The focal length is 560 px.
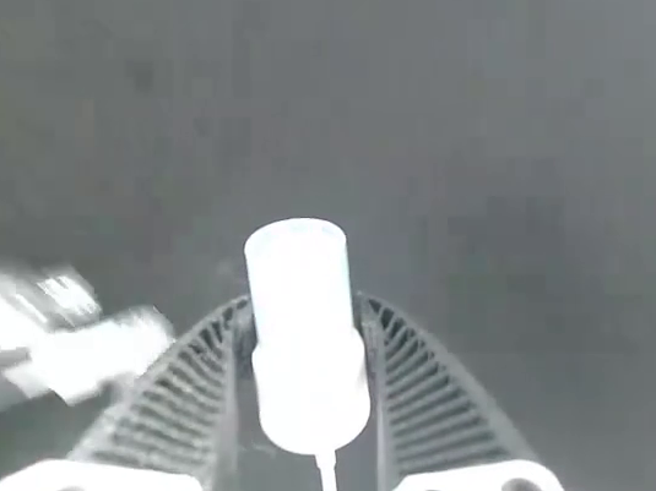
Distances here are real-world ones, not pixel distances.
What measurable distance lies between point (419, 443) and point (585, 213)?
0.302m

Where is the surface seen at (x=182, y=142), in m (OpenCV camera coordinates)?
(-0.083, -0.059, 0.317)

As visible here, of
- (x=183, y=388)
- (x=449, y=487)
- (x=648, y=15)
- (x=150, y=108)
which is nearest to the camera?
(x=449, y=487)

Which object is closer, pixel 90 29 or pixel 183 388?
pixel 183 388

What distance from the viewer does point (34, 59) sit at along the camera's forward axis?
31.3 cm

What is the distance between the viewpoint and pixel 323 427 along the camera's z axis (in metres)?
0.118

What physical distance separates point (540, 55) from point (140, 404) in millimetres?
351

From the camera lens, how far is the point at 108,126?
31.3 centimetres

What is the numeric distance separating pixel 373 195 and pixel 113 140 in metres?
0.150

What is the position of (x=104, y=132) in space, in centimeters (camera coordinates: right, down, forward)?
(-12.4, -6.3, 31.2)

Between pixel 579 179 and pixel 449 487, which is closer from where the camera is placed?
pixel 449 487

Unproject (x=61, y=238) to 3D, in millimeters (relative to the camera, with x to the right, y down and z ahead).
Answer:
(-141, -4, 300)

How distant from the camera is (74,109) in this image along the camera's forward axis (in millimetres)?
312

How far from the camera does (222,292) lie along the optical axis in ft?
1.009

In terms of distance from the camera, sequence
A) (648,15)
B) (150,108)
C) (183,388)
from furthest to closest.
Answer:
(648,15), (150,108), (183,388)

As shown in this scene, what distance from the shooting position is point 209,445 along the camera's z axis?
9.0 cm

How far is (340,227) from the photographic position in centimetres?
32.2

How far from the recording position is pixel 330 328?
0.375 ft

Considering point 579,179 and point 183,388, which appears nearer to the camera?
point 183,388

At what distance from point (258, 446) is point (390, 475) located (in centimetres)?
22.8

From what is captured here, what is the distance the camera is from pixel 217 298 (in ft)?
1.006

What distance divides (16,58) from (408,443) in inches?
12.61

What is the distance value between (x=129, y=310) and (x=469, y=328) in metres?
0.190
